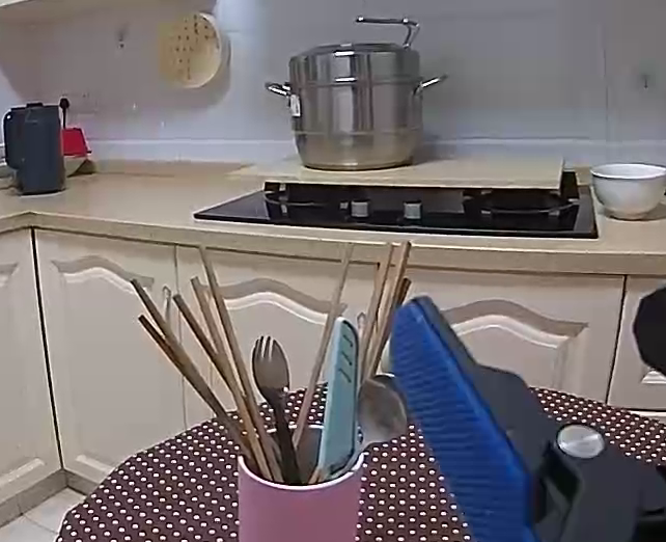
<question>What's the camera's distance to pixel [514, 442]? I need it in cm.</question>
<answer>9.4 centimetres</answer>
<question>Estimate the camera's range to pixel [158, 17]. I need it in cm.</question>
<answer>166.5 centimetres</answer>
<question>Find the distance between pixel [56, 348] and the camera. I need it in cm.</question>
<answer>137.8 centimetres</answer>
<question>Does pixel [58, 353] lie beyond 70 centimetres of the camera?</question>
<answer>yes</answer>
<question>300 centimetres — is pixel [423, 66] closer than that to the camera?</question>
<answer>yes</answer>
